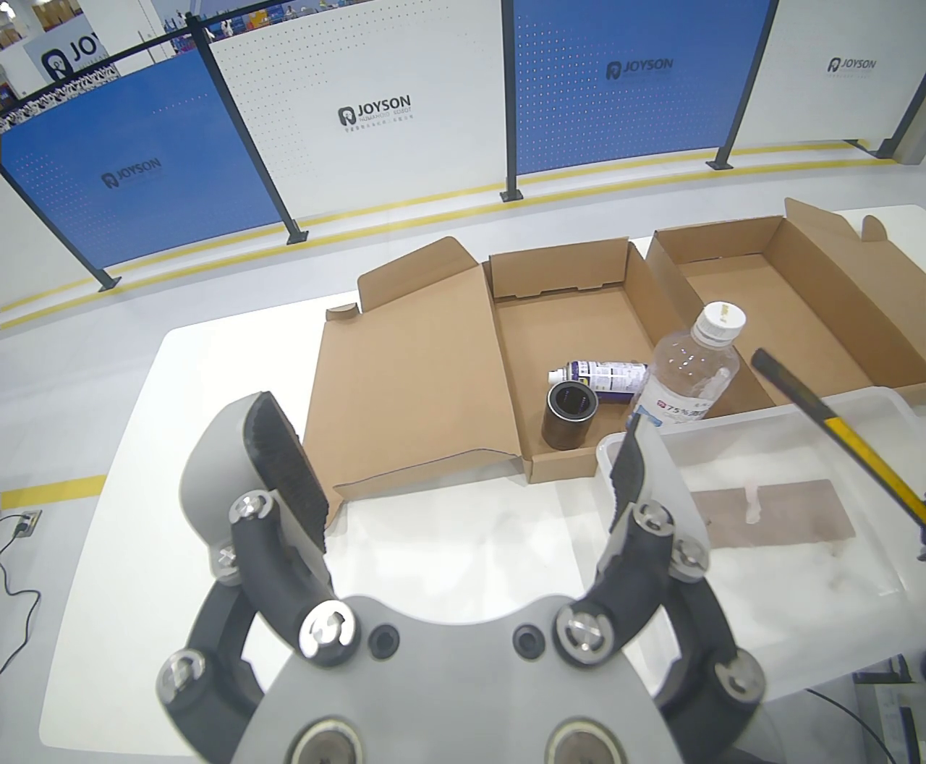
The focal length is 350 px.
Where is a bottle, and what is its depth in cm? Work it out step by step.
Pixel: (687, 377)
Edge pixels: (670, 422), (721, 302)
Size in pixels = sqrt((721 - 670)**2 + (422 - 302)**2) = 130 px
True size ~ 11.2 cm
Distance from the camera = focal length * true size / size in pixels = 350 * 11.2 / 130 = 30.2 cm
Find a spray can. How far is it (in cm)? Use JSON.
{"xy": [600, 377], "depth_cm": 39.9}
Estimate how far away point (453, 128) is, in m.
1.963
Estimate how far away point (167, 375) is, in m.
0.554
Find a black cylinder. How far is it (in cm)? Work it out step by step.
Pixel: (568, 419)
Edge pixels: (544, 411), (592, 420)
Size in pixels = sqrt((592 - 544)**2 + (420 - 411)**2) = 49 px
True size ~ 4.8 cm
Distance from the camera = focal length * true size / size in pixels = 350 * 4.8 / 49 = 34.3 cm
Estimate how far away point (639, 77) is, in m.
1.815
